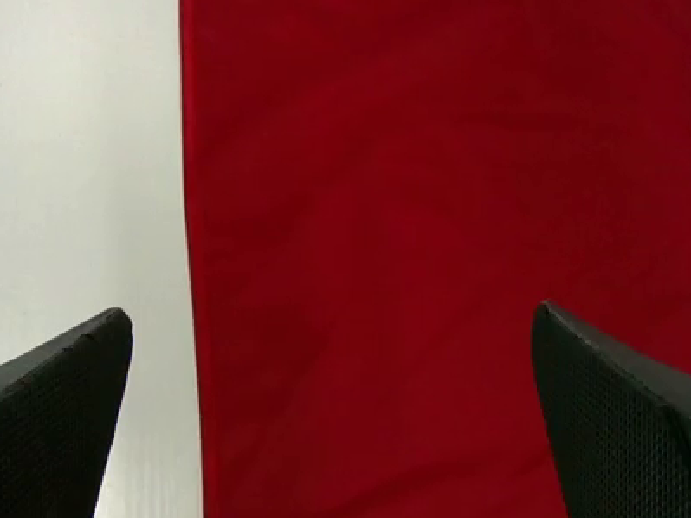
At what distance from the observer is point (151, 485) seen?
357mm

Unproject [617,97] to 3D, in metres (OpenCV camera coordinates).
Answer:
(0.205, -0.122, 0.510)

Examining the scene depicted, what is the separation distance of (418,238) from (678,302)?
0.204 metres

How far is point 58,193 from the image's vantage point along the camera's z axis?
0.370 meters

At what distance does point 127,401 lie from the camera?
36.1cm

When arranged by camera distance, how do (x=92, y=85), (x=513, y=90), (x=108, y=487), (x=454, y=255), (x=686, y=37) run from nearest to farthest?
(x=108, y=487) < (x=92, y=85) < (x=454, y=255) < (x=513, y=90) < (x=686, y=37)

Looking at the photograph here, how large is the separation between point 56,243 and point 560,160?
33.6 cm

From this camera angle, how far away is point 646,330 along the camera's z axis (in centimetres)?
47.6

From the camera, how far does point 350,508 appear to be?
0.384 metres

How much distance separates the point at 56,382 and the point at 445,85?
399 mm

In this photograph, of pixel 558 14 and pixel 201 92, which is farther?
pixel 558 14

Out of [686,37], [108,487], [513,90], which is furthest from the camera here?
[686,37]

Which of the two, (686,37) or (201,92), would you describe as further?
(686,37)

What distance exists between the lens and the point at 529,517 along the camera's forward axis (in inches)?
16.43

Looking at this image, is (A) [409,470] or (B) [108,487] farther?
(A) [409,470]

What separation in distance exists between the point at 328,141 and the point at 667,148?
0.891 feet

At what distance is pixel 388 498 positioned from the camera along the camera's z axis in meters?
0.392

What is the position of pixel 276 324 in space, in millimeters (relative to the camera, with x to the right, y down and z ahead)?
(-40, 38, 394)

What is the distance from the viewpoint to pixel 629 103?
51.3cm

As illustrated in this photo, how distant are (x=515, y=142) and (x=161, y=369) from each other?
11.01 inches

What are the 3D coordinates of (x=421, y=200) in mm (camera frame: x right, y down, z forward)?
(49, -38, 441)

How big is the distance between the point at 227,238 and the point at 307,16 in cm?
16.2

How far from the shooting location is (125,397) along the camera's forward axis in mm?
361
